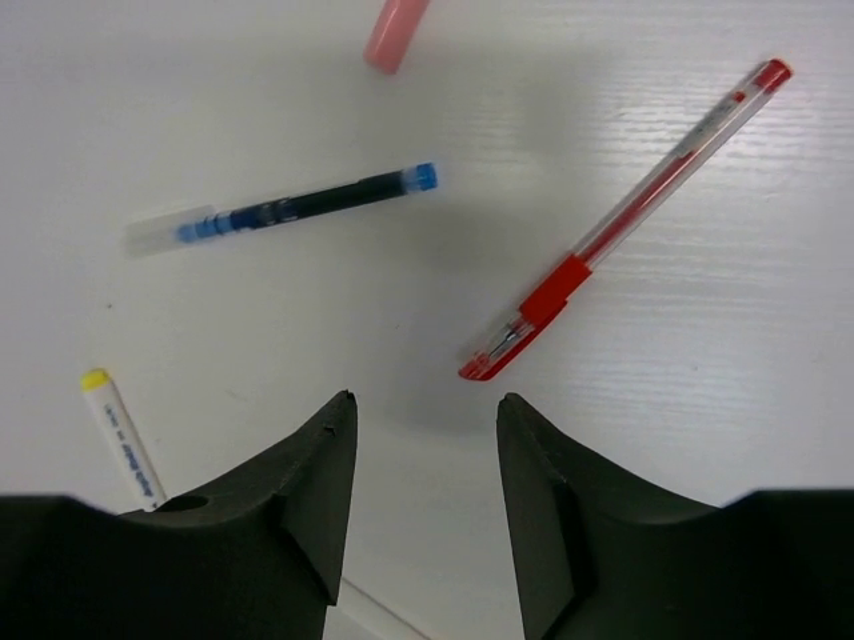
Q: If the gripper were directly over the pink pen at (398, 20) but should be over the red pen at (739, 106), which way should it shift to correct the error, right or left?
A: right
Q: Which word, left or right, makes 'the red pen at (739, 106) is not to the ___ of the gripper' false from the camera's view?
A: right
